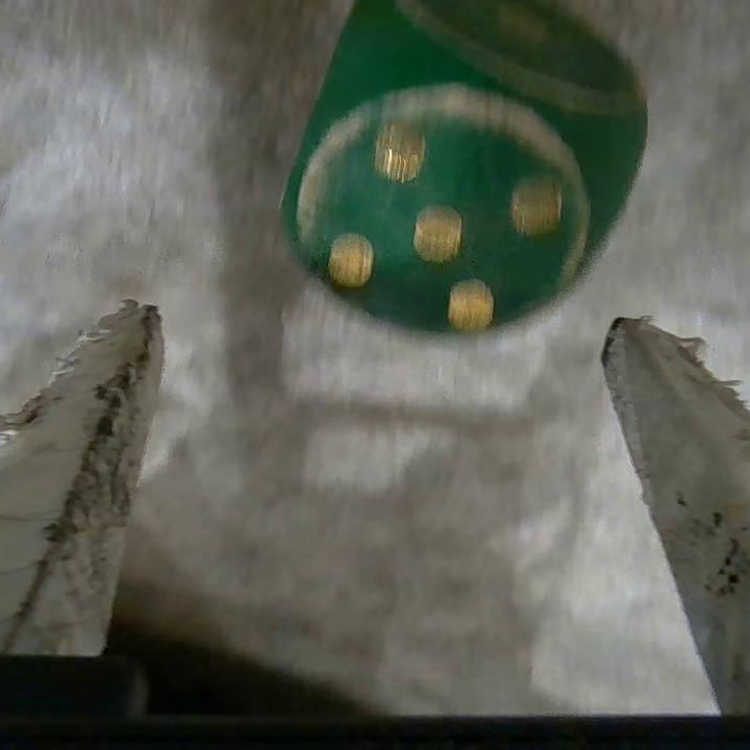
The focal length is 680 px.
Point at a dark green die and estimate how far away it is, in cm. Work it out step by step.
Pixel: (463, 178)
Opposite edges: (315, 104), (618, 215)
Apparent size = √((618 − 315)² + (215 − 104)²) = 323 px
Physical size ≈ 4.9 cm
Distance from the camera = focal length × physical size / apparent size = 680 × 4.9 / 323 = 10.3 cm
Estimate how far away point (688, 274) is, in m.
0.157
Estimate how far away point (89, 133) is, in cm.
16.3
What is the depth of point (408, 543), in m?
0.267
